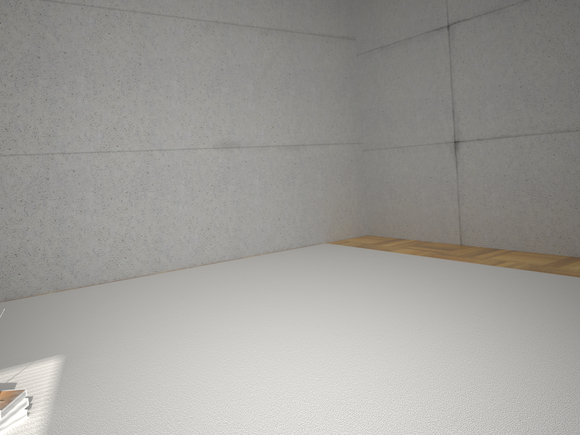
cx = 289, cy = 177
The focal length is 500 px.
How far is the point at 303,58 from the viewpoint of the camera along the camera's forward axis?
19.4 ft

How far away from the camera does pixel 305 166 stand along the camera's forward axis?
5.88 metres

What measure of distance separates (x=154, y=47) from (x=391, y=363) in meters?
3.76

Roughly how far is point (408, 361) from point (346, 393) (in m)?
0.43

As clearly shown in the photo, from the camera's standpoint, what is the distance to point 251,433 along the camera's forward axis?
1.78m

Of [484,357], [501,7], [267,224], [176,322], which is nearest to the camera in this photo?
[484,357]

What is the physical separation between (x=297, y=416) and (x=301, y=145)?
4.17 m

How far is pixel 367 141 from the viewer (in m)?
6.33

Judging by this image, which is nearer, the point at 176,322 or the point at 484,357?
the point at 484,357

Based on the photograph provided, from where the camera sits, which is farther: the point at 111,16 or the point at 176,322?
the point at 111,16

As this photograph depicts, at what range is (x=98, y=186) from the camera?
14.8 ft

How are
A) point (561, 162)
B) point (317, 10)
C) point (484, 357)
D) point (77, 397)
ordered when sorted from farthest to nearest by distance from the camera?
point (317, 10) → point (561, 162) → point (484, 357) → point (77, 397)

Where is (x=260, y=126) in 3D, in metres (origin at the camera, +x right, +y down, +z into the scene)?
(-0.33, -0.57, 5.53)

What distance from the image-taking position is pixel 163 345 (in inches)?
109

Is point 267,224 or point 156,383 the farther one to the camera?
point 267,224

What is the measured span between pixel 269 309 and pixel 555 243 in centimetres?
278

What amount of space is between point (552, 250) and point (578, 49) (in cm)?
176

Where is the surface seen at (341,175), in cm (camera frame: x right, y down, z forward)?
(64, -3, 620)

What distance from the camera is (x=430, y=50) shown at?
5.45 meters

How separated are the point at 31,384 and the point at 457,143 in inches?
172

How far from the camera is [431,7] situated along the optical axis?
17.7 feet

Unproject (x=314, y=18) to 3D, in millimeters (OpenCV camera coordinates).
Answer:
(296, -1908, 6006)

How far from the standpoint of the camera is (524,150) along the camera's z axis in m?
4.66
